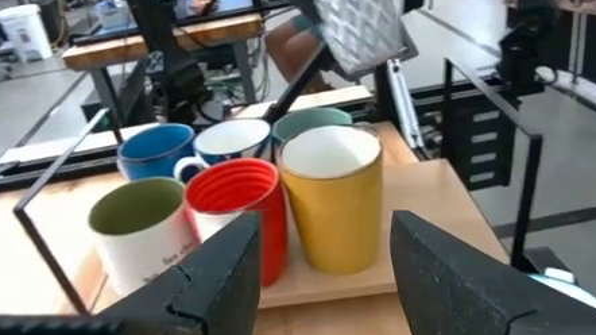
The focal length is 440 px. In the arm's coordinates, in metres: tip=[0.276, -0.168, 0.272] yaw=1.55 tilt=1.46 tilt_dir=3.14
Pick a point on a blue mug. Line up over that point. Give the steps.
Blue mug: at (144, 146)
Spot straight below the gripper: below the image
Error right in the image ≈ -0.205 m
Error up in the image ≈ 0.372 m
Image right, in the arm's axes = (cos(yaw), sin(yaw)) = (cos(1.55), sin(1.55)) = (0.021, 1.000)
Image up, in the arm's axes = (-sin(yaw), cos(yaw)) = (-1.000, 0.021)
Move = error right × image right + error up × image up = -0.205 × (0.021, 1.000) + 0.372 × (-1.000, 0.021) = (-0.376, -0.197) m
Target = tip + move = (0.276, -0.168) + (-0.376, -0.197) = (-0.100, -0.365) m
Length of the move = √((-0.376)² + (-0.197)²) = 0.424 m
Already lined up (within 0.02 m)? 0.424 ≥ 0.02, so no
